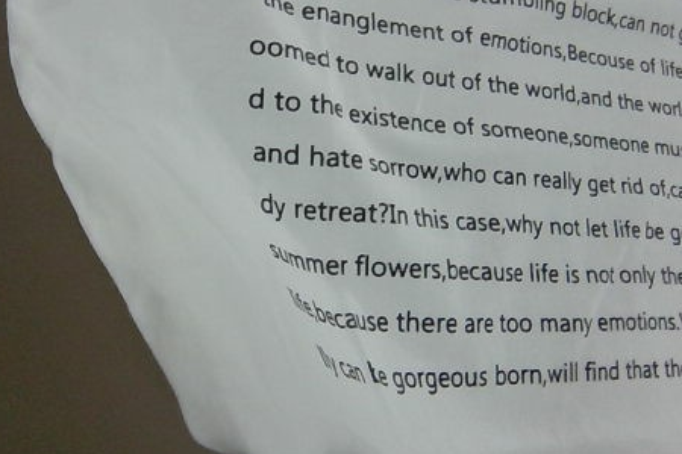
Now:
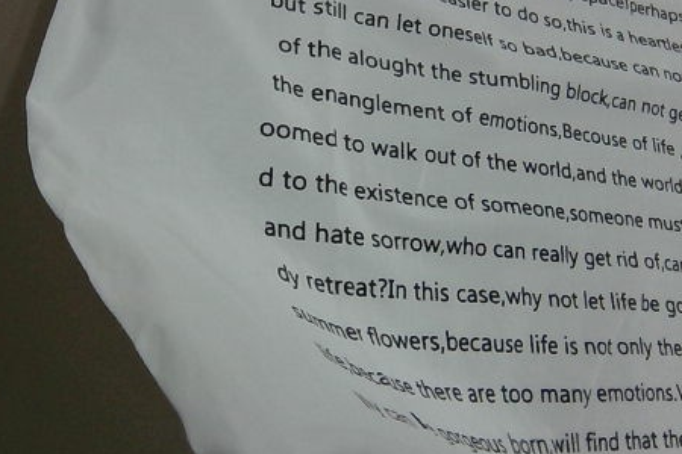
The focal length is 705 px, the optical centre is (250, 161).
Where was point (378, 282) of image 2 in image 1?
[378, 206]
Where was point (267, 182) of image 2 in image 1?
[258, 104]
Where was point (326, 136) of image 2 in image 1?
[318, 57]
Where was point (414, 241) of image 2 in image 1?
[410, 167]
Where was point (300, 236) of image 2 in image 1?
[293, 161]
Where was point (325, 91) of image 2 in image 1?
[316, 9]
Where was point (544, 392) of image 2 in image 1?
[544, 321]
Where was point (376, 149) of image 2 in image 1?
[371, 70]
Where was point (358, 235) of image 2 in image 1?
[355, 158]
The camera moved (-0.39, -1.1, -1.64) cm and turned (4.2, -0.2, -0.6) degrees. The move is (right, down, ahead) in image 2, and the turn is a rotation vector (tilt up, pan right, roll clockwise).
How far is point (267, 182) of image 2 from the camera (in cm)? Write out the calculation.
Same point in image 1: (258, 104)
Lens distortion: small
Without the rotation = (258, 104) rotated by (-4.2, 0.2, 0.6) degrees = (261, 156)
Shift in y = 156 - 182 = -26 px
Pixels from centre = 156 - 161 = -5 px
Depth = (focal length * move down - pixels from centre * move ahead) / shift = (705 * (-1.1) - (-5) * (-1.64)) / (-26) = (-775.5 - 8.2) / (-26) = -783.7 / (-26) = 30.1 cm
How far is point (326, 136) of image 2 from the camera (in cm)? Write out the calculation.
Same point in image 1: (318, 57)
Lens distortion: small
Without the rotation = (318, 57) rotated by (-4.2, 0.2, 0.6) degrees = (321, 110)
Shift in y = 110 - 136 = -26 px
Pixels from centre = 110 - 161 = -51 px
Depth = (focal length * move down - pixels from centre * move ahead) / shift = (705 * (-1.1) - (-51) * (-1.64)) / (-26) = (-775.5 - 83.64) / (-26) = -859.14 / (-26) = 33.0 cm
